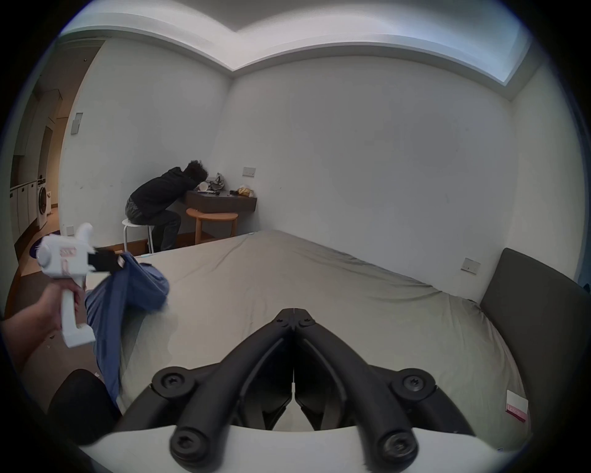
The distance between the lens and the surface at [173, 140] is 4.8 feet.
The distance from the surface at [328, 277] to the surface at [303, 210] is 2.4 feet.
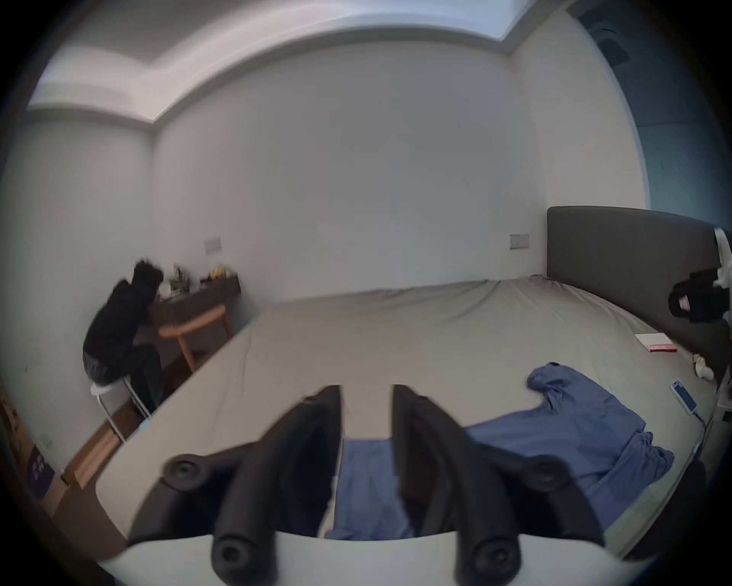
The distance between the lens and the surface at [447, 236] is 4.1 feet.
The distance from the surface at [467, 345] to the surface at [447, 236] is 2.6 feet.
